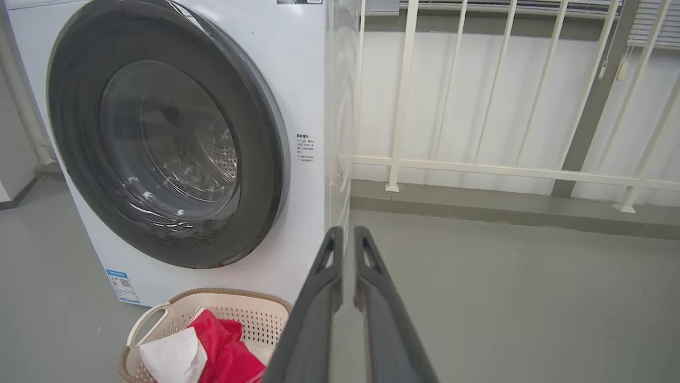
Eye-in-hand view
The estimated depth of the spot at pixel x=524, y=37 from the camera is 46.2 in.
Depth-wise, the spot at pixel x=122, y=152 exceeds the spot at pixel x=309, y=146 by 4.1 in.
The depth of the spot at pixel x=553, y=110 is 50.5 in.
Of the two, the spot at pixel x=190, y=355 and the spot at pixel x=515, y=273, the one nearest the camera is the spot at pixel x=190, y=355.
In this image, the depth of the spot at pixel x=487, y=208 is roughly 49.8 in.
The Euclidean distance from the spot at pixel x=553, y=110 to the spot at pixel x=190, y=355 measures 70.3 in.
